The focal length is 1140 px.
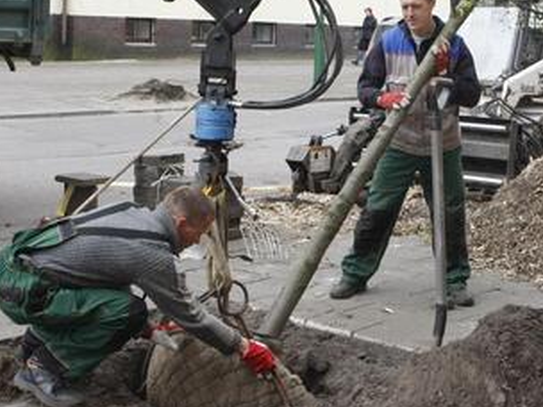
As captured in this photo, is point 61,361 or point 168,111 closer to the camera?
point 61,361

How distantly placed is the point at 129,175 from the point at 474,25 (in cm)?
393

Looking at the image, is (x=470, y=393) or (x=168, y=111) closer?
(x=470, y=393)

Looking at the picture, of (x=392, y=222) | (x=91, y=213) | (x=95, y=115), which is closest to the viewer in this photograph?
(x=91, y=213)

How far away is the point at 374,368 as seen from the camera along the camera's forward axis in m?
5.23

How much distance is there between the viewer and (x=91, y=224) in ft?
15.5

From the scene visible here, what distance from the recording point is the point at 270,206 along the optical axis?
9983mm

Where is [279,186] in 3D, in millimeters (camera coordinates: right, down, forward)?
(85, -174, 11692)

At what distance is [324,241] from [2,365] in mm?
1472

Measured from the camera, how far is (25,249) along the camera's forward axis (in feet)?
15.7

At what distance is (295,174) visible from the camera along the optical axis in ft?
34.7

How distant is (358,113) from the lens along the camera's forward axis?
11.2 meters

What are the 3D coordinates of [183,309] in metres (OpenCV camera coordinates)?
(-0.34, 0.41, 4.52)

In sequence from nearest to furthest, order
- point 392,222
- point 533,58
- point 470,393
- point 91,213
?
point 470,393, point 91,213, point 392,222, point 533,58

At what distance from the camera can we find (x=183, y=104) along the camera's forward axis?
69.4 ft

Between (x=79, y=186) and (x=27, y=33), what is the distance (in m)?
1.27

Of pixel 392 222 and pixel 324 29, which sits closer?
pixel 324 29

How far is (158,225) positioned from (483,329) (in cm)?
137

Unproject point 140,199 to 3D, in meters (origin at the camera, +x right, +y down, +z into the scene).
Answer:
(-0.99, -0.04, 8.82)

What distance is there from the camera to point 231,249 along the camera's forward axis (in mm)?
8182

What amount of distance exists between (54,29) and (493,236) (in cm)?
2226

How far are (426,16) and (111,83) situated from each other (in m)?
18.1

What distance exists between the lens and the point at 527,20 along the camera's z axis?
37.6ft
